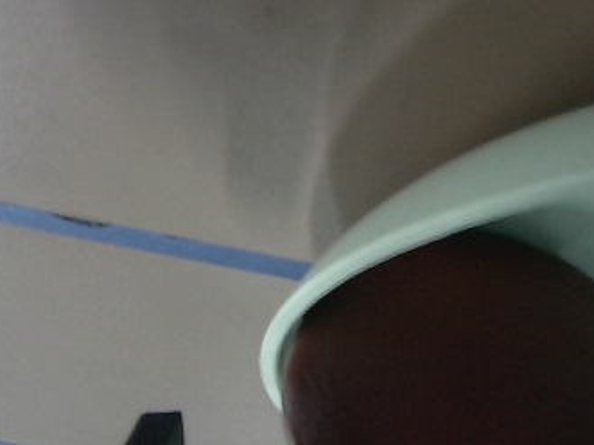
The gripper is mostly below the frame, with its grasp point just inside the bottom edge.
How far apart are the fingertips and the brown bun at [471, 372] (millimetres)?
42 millimetres

